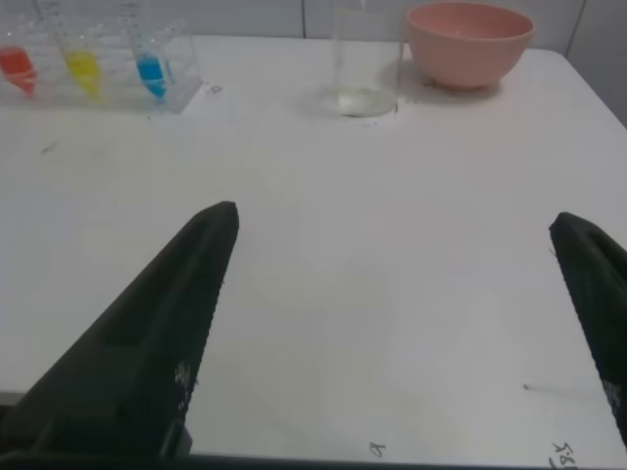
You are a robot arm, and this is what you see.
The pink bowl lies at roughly 17 inches from the camera.
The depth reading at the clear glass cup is 16 inches.
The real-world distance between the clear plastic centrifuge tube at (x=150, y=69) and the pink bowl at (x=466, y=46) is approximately 13 inches.
